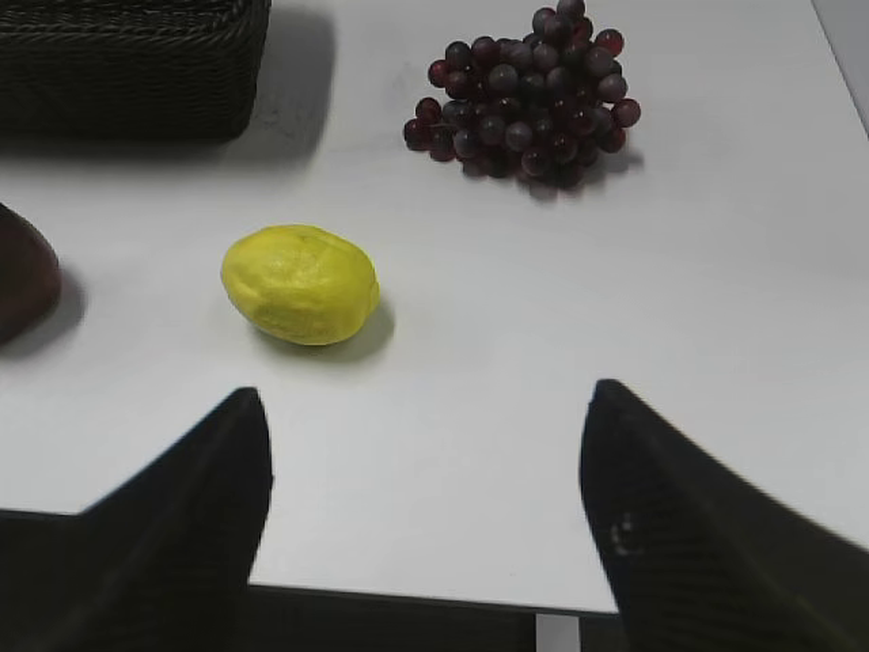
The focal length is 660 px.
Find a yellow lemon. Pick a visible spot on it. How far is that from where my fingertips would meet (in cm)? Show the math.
Where the fingertips would meet: at (431, 441), depth ~ 12.1 cm
Yellow lemon: at (300, 284), depth ~ 36.4 cm
Forward = object depth - fingertip depth = 36.4 - 12.1 = 24.3 cm
Right of the fingertips ~ -7.4 cm
Down from the fingertips ~ -3.5 cm
Straight-line distance = sqrt(forward**2 + right**2 + down**2) = sqrt(24.3**2 + (-7.4)**2 + (-3.5)**2) = 25.6 cm
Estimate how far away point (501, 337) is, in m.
0.409
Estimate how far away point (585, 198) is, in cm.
47.7
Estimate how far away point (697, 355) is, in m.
0.397
